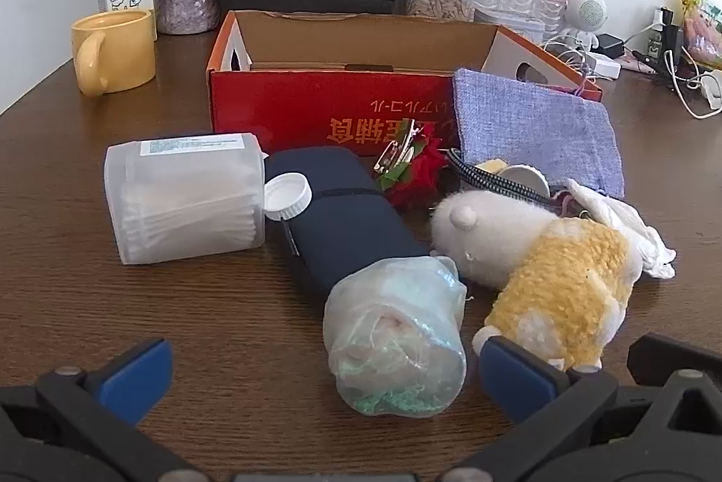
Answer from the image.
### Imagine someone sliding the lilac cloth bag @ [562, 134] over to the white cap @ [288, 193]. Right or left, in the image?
left

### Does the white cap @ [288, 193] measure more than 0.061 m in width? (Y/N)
N

